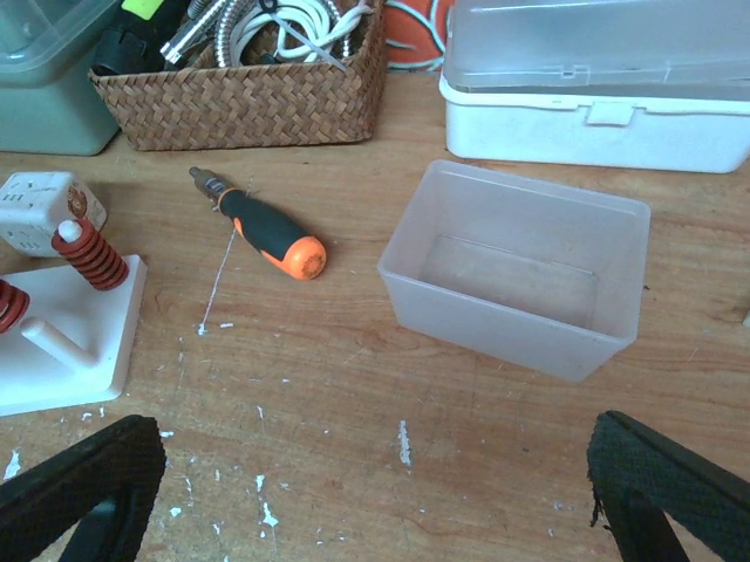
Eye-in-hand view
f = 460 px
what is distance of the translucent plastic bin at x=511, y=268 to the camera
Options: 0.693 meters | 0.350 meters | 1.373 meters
0.350 meters
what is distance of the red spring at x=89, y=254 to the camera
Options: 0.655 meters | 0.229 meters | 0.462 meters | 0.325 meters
0.325 meters
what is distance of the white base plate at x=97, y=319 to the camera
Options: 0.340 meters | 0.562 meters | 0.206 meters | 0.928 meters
0.340 meters
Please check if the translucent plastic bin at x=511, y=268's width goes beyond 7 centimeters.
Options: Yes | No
Yes
